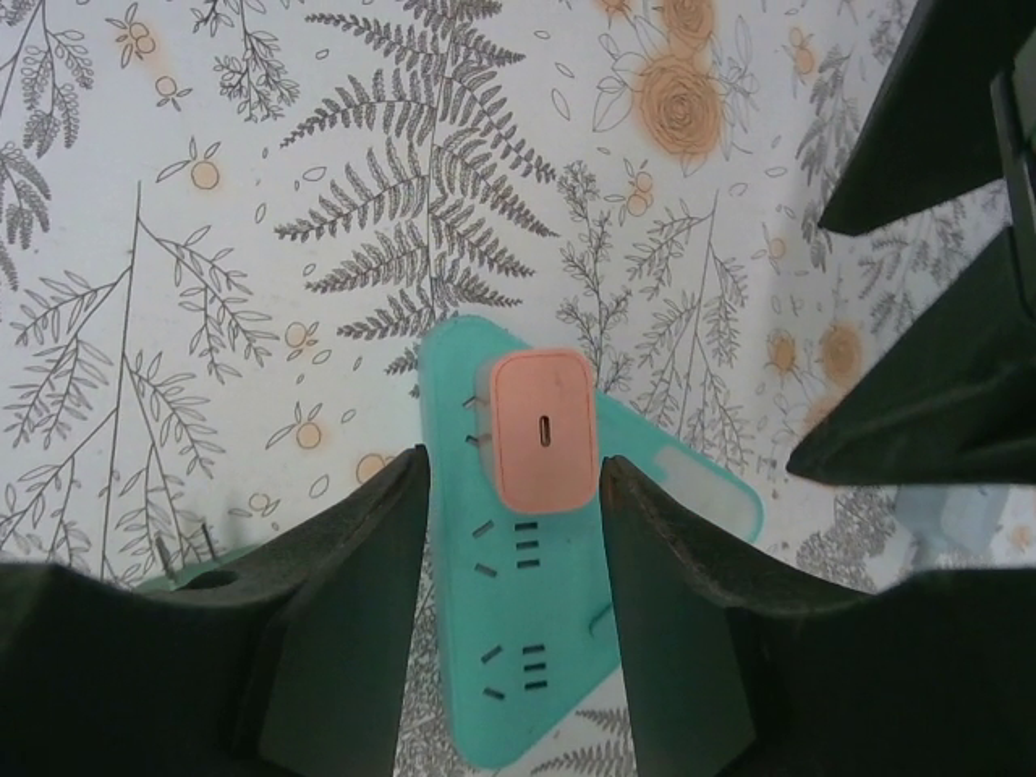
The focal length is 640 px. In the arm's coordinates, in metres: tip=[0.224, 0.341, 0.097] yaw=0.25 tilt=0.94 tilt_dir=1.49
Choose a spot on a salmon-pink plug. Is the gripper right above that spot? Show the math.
Salmon-pink plug: at (546, 429)
Spot straight below the gripper: (490, 461)
Gap right in the image ≈ 0.014 m
Gap up in the image ≈ 0.008 m
Image right, in the arm's axes = (cos(yaw), sin(yaw)) = (cos(0.25), sin(0.25)) = (0.969, 0.247)
Image up, in the arm's axes = (-sin(yaw), cos(yaw)) = (-0.247, 0.969)
Move = gap right × image right + gap up × image up = 0.014 × (0.969, 0.247) + 0.008 × (-0.247, 0.969) = (0.012, 0.011) m
Goal = tip + move = (0.224, 0.341) + (0.012, 0.011) = (0.236, 0.352) m
Length of the move = √(0.012² + 0.011²) = 0.016 m
Lined up (within 0.02 m)? 0.016 < 0.02, so yes
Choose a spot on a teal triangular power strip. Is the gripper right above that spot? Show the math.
Teal triangular power strip: at (534, 615)
Spot straight below the gripper: (490, 461)
Gap right in the image ≈ 0.031 m
Gap up in the image ≈ -0.056 m
Image right, in the arm's axes = (cos(yaw), sin(yaw)) = (cos(0.25), sin(0.25)) = (0.969, 0.247)
Image up, in the arm's axes = (-sin(yaw), cos(yaw)) = (-0.247, 0.969)
Move = gap right × image right + gap up × image up = 0.031 × (0.969, 0.247) + (-0.056) × (-0.247, 0.969) = (0.044, -0.047) m
Goal = tip + move = (0.224, 0.341) + (0.044, -0.047) = (0.268, 0.294) m
Length of the move = √(0.044² + (-0.047)²) = 0.064 m
Lined up (within 0.02 m)? 0.064 ≥ 0.02, so no
